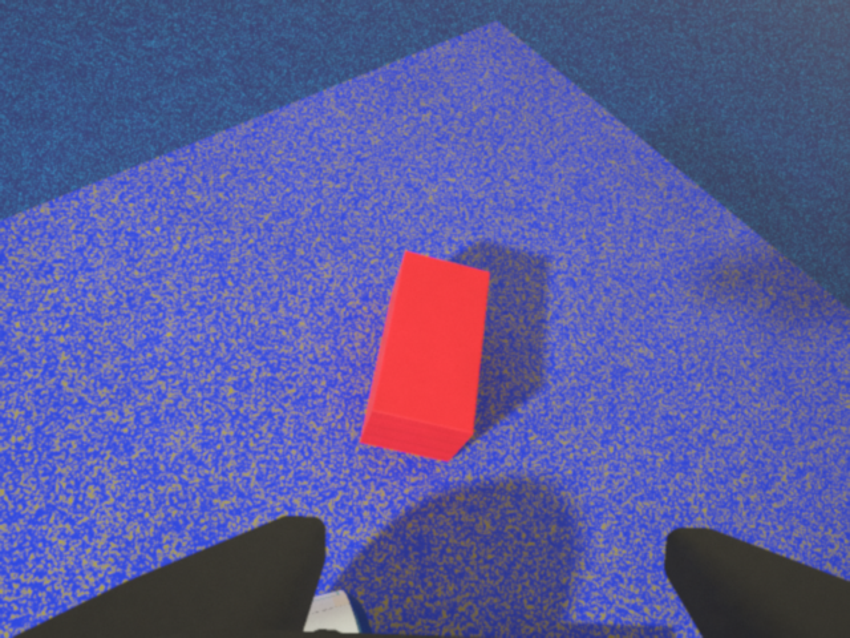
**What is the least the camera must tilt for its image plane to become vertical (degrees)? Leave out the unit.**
57

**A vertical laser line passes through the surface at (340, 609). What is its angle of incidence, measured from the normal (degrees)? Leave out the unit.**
57

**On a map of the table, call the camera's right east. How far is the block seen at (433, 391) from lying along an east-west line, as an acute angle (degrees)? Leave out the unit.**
82

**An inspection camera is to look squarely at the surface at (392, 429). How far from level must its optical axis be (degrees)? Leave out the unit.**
0

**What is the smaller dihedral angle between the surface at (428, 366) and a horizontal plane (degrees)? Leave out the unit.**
0

